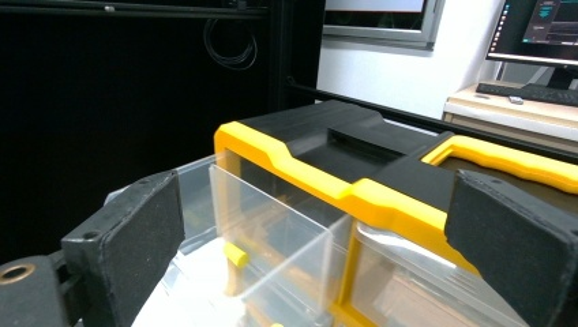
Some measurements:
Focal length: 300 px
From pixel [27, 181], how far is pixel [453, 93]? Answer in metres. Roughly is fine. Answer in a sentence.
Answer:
Taking depth into account, pixel [27, 181] and pixel [453, 93] are 1.6 metres apart.
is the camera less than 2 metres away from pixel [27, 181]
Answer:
Yes.
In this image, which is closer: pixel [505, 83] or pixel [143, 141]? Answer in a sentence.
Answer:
Of pixel [505, 83] and pixel [143, 141], the lower depth value goes to pixel [143, 141].
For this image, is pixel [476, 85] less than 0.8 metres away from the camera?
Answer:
No.
